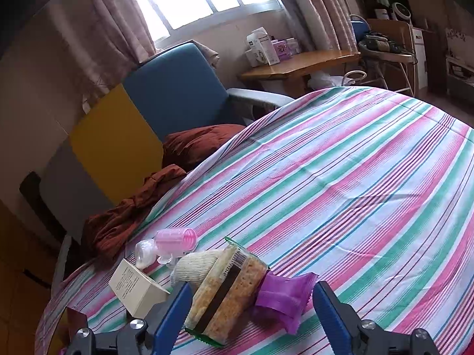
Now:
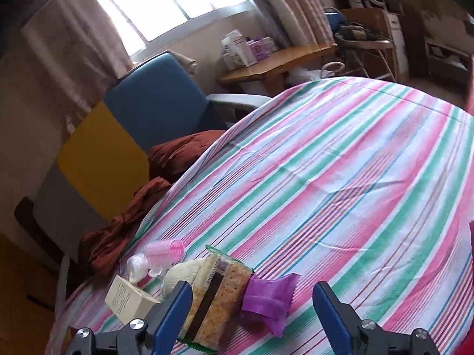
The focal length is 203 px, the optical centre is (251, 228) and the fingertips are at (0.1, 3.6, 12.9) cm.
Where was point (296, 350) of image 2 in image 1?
[307, 349]
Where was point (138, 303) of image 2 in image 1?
[145, 289]
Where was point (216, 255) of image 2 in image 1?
[235, 248]
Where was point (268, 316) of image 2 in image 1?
[285, 313]
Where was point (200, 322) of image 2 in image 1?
[212, 314]
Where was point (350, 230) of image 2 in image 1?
[367, 237]
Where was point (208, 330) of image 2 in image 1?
[219, 323]
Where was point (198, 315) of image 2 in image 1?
[210, 307]
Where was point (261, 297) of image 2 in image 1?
[278, 294]
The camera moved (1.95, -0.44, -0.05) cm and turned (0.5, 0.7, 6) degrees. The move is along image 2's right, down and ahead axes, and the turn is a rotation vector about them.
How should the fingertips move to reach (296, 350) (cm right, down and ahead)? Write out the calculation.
Same point in image 1: (307, 349)
Lens distortion: too large to triangulate
Estimated depth ≈ 15.9 cm
Right of the camera ≈ 4.1 cm
Down from the camera ≈ 11.3 cm
From the fingertips = (right, down, depth) - fingertips = (4.1, 11.3, 15.9) - (0.1, 3.6, 12.9) = (4.0, 7.7, 3.0) cm
Would the fingertips close on that exact spot? no
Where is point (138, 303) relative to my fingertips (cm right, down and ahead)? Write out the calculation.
Same point in image 1: (145, 289)
Lens distortion: too large to triangulate
Estimated depth ≈ 20.9 cm
Right of the camera ≈ -14.0 cm
Down from the camera ≈ 9.3 cm
From the fingertips = (right, down, depth) - fingertips = (-14.0, 9.3, 20.9) - (0.1, 3.6, 12.9) = (-14.1, 5.7, 8.0) cm
Would the fingertips close on that exact spot? no
